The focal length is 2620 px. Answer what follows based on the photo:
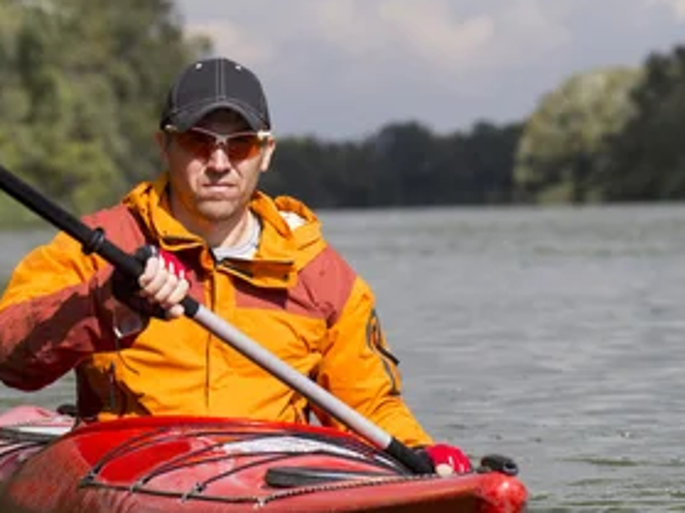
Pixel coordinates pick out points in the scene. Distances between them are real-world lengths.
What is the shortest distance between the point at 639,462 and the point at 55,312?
12.2 ft

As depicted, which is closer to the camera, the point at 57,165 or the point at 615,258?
the point at 615,258

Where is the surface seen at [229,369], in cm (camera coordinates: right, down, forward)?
(-30, 30, 697)

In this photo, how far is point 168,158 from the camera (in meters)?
6.73

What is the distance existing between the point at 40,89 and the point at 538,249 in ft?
79.7

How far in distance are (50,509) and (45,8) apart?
163 ft

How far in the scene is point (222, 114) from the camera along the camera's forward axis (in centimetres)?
659

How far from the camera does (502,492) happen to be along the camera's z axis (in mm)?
5636

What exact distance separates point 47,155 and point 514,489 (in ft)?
174

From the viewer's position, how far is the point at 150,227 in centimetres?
680

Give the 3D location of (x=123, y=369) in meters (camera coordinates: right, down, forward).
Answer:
(-0.58, 0.30, 6.95)

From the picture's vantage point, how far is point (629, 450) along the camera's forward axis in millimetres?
10063

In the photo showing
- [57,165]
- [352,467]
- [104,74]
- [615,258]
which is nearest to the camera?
[352,467]

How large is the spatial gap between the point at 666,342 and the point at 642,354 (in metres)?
0.94

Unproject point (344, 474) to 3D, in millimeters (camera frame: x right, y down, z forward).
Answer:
(5, 519, 6244)

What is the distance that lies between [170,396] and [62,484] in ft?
1.21

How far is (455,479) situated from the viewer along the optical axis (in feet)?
18.7

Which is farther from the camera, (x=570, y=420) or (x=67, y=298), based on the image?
(x=570, y=420)

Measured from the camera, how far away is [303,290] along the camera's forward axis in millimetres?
6991

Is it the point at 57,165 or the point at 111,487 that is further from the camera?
the point at 57,165

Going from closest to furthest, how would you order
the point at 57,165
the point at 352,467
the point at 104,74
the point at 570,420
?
1. the point at 352,467
2. the point at 570,420
3. the point at 57,165
4. the point at 104,74

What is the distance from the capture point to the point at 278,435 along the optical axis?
659 centimetres

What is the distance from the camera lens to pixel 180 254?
6.81 meters
